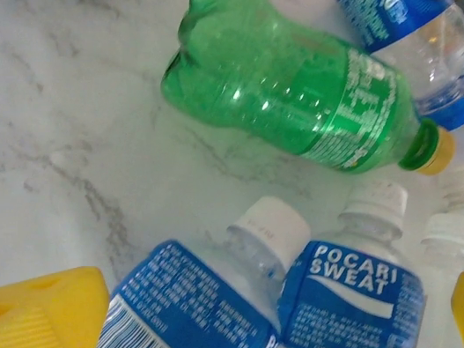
Prompt: If the white-capped bottle at x=192, y=326 and the green bottle at x=272, y=77 were both pushed rightward across the camera's view, which of the green bottle at x=272, y=77 or the white-capped bottle at x=192, y=326 would be in the lead?
Response: The green bottle

Prompt: If the picture were rotated 90 degrees to the left, would the green bottle at x=272, y=77 sit below or above the white-capped bottle at x=192, y=326?
Response: Above

